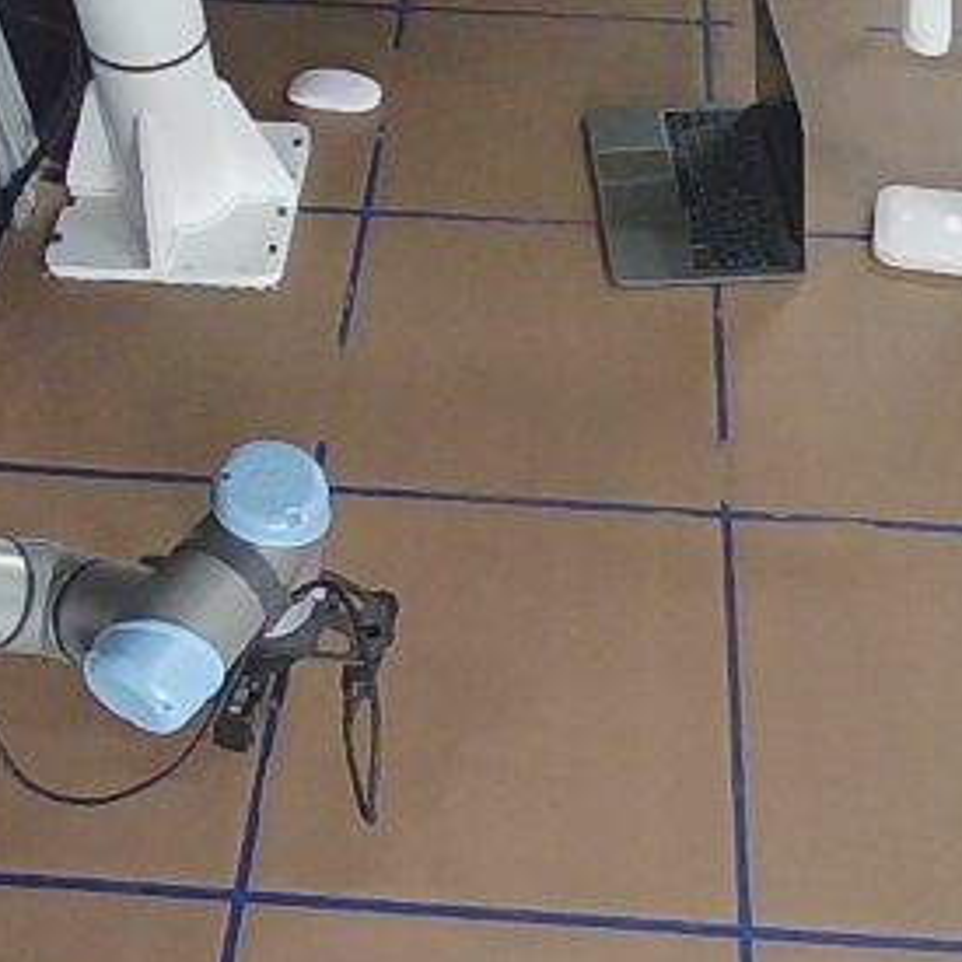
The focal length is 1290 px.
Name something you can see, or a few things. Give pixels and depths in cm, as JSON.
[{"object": "grey open laptop", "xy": [718, 190], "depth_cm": 149.5}, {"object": "white desk lamp", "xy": [928, 232], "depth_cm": 143.4}]
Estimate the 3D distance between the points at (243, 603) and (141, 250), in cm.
73.4
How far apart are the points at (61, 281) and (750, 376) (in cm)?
74.8
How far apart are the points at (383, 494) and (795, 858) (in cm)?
50.4
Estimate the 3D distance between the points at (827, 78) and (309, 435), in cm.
84.1
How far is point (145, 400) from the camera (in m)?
1.32
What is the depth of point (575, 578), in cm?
119.5
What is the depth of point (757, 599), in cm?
118.2
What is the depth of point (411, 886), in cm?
102.7
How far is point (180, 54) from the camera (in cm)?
127.4
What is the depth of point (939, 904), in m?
1.02
